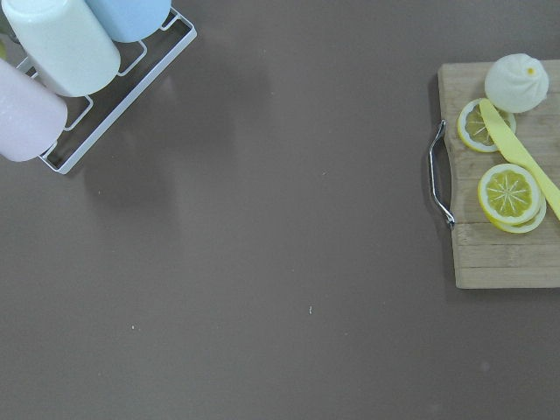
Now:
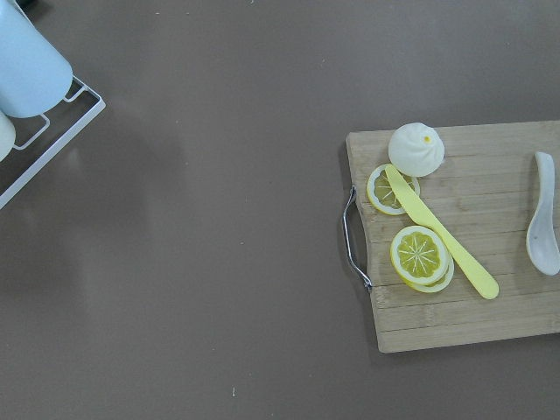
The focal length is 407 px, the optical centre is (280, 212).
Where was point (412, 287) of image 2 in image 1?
[498, 226]
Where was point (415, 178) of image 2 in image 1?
[511, 115]
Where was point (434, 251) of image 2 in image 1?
[526, 191]
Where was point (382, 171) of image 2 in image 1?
[476, 106]
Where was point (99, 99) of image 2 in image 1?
[191, 28]
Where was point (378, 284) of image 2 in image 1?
[461, 221]
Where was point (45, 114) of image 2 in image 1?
[142, 41]
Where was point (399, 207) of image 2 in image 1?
[491, 144]
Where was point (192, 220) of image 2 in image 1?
[277, 149]
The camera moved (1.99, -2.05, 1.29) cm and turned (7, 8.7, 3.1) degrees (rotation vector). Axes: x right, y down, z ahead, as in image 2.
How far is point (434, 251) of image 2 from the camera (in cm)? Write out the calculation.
In image 1: (526, 191)
Lens distortion: small
Without the rotation = (526, 191) rotated by (-7, -8.7, -3.1) degrees = (448, 230)
Parallax in y = 230 − 251 = -21 px
Pixels from centre = 230 − 212 = 18 px
Depth = (focal length × move down − pixels from centre × move ahead) / parallax = (407 × (-2.05) − 18 × 1.29) / (-21) = (-834.35 − 23.22) / (-21) = -857.57 / (-21) = 40.8 cm
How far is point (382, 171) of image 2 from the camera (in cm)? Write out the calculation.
In image 1: (476, 106)
Lens distortion: small
Without the rotation = (476, 106) rotated by (-7, -8.7, -3.1) degrees = (397, 154)
Parallax in y = 154 − 171 = -17 px
Pixels from centre = 154 − 212 = -58 px
Depth = (focal length × move down − pixels from centre × move ahead) / parallax = (407 × (-2.05) − (-58) × 1.29) / (-17) = (-834.35 − (-74.82)) / (-17) = -759.53 / (-17) = 44.7 cm
